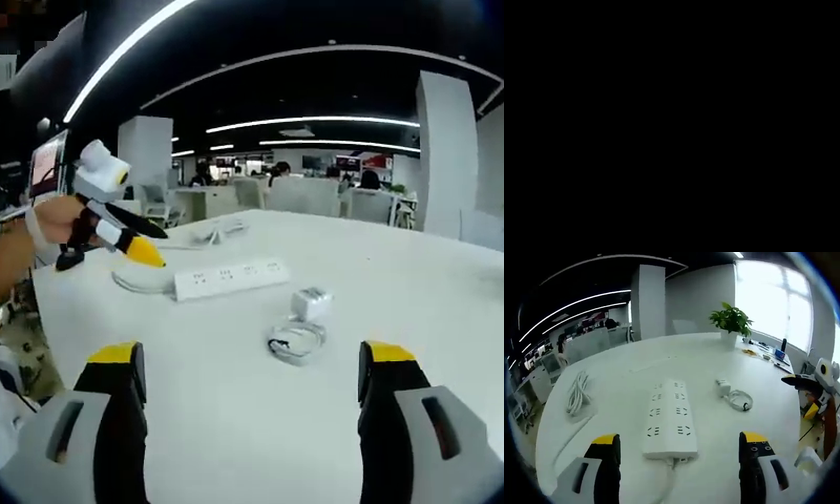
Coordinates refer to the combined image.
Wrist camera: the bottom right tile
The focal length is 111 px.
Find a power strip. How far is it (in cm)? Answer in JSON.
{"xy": [669, 418], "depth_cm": 19.5}
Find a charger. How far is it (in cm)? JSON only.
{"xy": [723, 387], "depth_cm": 27.6}
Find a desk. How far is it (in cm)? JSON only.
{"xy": [625, 382], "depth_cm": 35.3}
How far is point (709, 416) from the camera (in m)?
0.236
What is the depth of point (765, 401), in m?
0.262
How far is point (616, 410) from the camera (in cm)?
24.9
